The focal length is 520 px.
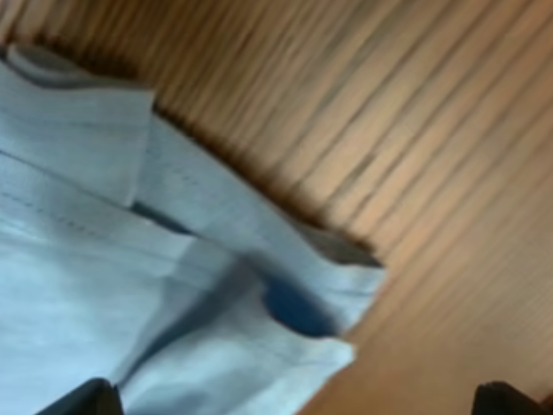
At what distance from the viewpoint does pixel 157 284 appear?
0.161 metres

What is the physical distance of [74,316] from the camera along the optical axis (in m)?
0.161

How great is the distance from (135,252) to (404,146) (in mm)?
85

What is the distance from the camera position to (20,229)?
0.467ft

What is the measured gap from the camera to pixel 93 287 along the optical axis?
0.157 m

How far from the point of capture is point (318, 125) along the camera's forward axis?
143mm

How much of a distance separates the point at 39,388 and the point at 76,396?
0.106 meters

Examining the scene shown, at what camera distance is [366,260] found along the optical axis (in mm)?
171

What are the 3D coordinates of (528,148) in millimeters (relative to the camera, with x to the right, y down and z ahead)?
(79, -19, 160)

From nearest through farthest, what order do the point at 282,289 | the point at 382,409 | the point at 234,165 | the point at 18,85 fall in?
the point at 18,85 < the point at 234,165 < the point at 282,289 < the point at 382,409

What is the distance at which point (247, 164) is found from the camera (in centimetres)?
14.5

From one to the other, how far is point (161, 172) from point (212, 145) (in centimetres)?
1.6

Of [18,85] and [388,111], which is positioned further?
[388,111]

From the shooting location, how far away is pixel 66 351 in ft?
0.551

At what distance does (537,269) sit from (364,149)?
9.3cm

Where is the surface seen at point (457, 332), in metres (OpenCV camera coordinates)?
(0.072, 0.049, 0.202)

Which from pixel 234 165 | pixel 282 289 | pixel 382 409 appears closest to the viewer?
pixel 234 165

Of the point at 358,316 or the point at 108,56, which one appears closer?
the point at 108,56

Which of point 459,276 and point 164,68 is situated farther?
point 459,276

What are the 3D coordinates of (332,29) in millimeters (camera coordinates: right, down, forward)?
(14, -44, 130)

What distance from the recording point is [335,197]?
0.513 feet

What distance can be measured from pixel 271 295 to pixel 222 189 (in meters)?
0.042

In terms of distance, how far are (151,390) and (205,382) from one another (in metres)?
0.019
